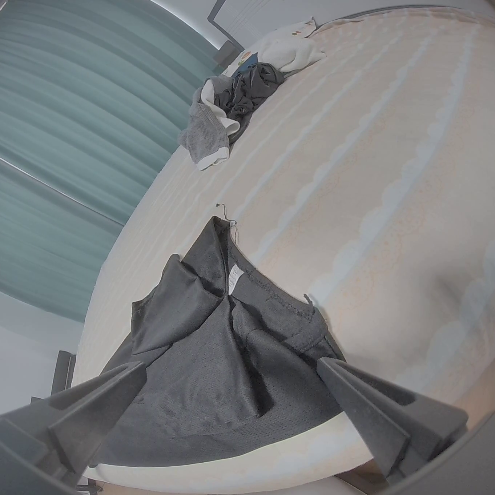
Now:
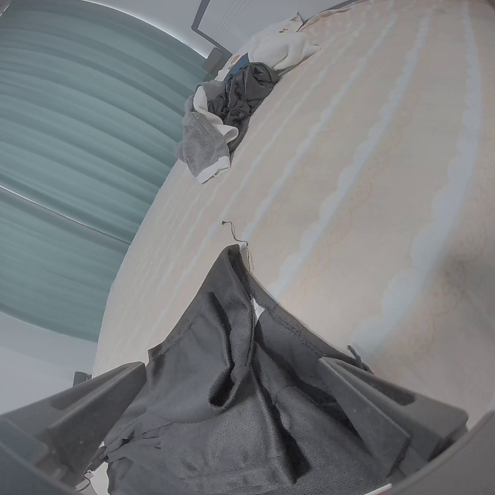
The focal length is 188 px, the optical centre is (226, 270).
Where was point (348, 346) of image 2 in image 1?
[304, 295]
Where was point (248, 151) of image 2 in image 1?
[246, 144]
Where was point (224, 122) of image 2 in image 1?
[227, 115]
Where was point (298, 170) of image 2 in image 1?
[285, 164]
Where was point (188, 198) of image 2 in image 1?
[187, 183]
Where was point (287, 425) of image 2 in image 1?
[255, 363]
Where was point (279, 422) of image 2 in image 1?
[248, 361]
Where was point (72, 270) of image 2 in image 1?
[64, 248]
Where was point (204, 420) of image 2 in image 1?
[186, 366]
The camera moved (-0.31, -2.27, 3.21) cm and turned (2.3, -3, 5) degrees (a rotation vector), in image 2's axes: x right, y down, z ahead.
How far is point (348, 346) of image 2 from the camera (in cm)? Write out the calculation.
Same point in image 1: (304, 295)
Lens distortion: too large to triangulate
Estimated depth ≈ 8.8 cm
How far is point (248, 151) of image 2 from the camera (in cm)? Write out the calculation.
Same point in image 1: (246, 144)
Lens distortion: too large to triangulate
Estimated depth ≈ 27.9 cm
